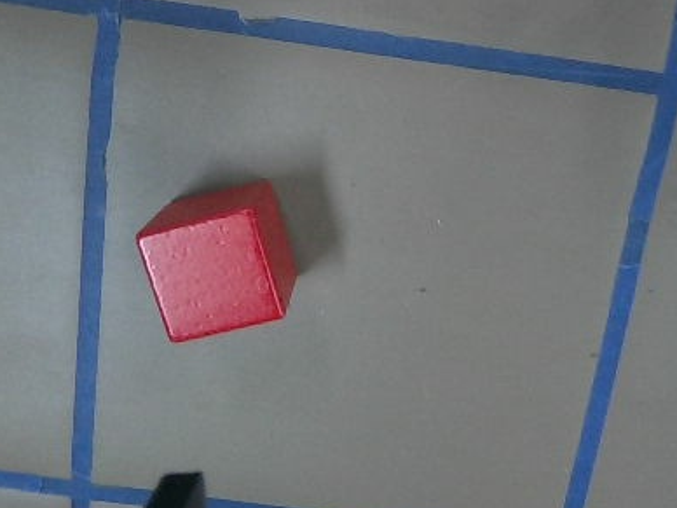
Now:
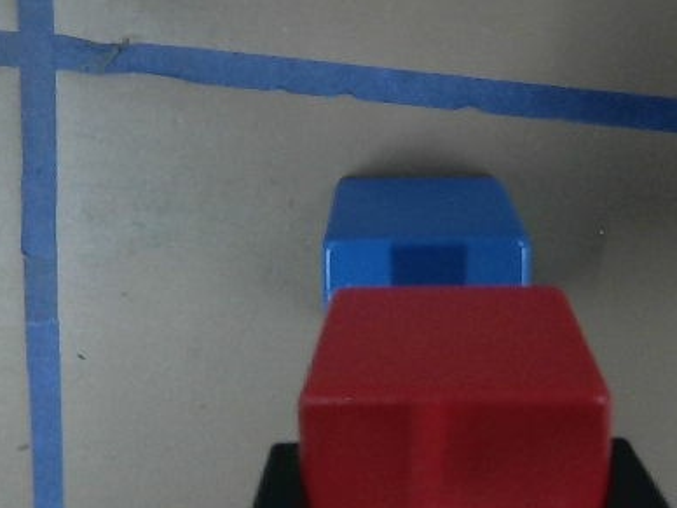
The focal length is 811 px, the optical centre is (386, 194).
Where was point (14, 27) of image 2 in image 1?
[662, 70]
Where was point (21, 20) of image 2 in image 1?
[667, 65]
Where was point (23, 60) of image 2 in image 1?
[662, 91]
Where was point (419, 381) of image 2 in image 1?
out of view
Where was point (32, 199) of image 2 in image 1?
[643, 182]
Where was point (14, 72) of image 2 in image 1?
[654, 99]
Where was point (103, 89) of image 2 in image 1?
out of view
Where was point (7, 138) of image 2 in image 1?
[637, 141]
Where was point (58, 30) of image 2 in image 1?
out of view
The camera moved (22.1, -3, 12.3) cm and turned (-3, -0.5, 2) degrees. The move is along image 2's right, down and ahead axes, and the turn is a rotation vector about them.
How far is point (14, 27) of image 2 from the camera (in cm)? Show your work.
In image 1: (662, 70)
Lens distortion: small
With the camera's turn undone = (662, 70) rotated by (3, 0.5, -2) degrees = (667, 16)
Parallax in x = 667 - 14 = 653 px
Pixels from centre = 667 - 386 = 281 px
Depth = (focal length × move right - pixels from centre × move ahead) / parallax = (811 × 22.1 - 281 × 12.3) / 653 = (17923.1 - 3456.3) / 653 = 14466.8 / 653 = 22.2 cm
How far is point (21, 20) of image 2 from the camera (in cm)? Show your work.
In image 1: (667, 65)
Lens distortion: small
With the camera's turn undone = (667, 65) rotated by (3, 0.5, -2) degrees = (672, 11)
Parallax in x = 672 - 21 = 651 px
Pixels from centre = 672 - 386 = 286 px
Depth = (focal length × move right - pixels from centre × move ahead) / parallax = (811 × 22.1 - 286 × 12.3) / 651 = (17923.1 - 3517.8) / 651 = 14405.3 / 651 = 22.1 cm
